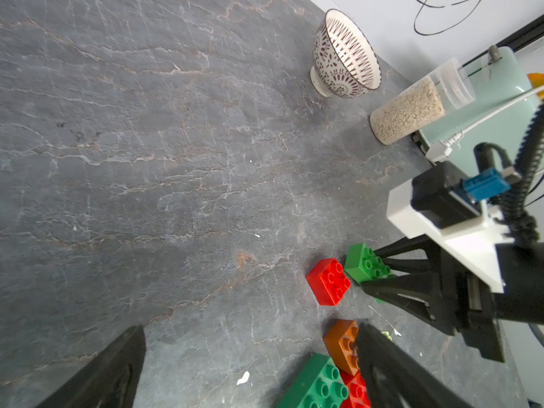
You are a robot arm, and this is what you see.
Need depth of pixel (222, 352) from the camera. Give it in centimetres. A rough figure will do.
16 centimeters
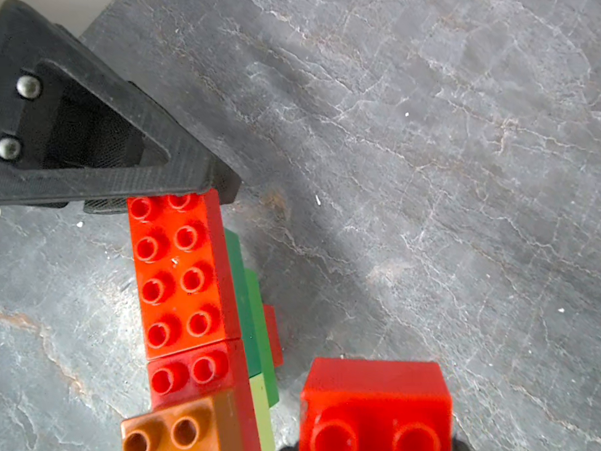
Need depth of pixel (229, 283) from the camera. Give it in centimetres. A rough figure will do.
18 centimeters
